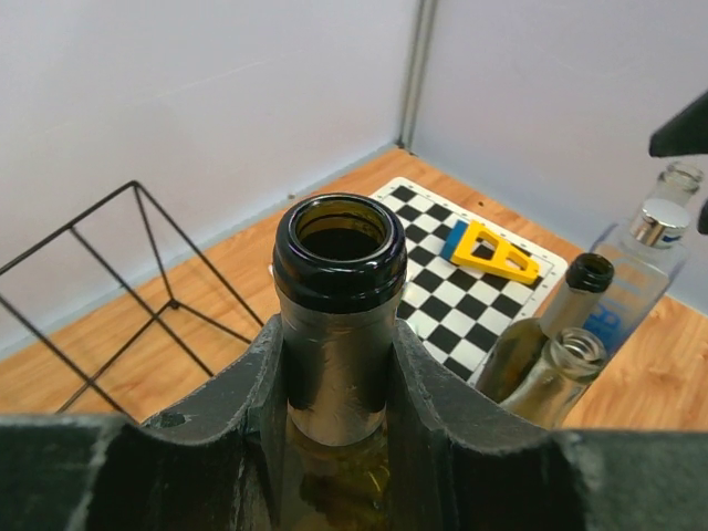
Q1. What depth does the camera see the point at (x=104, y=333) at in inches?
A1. 23.7

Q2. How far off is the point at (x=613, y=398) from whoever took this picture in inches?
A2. 23.3

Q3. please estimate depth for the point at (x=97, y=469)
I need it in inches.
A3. 1.3

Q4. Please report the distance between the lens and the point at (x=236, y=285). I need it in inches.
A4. 26.6

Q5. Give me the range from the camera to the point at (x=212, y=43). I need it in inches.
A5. 23.2

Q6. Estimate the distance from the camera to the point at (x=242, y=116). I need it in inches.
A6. 26.8

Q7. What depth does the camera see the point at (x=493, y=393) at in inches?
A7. 16.5

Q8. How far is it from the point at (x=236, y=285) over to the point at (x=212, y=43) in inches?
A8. 12.4

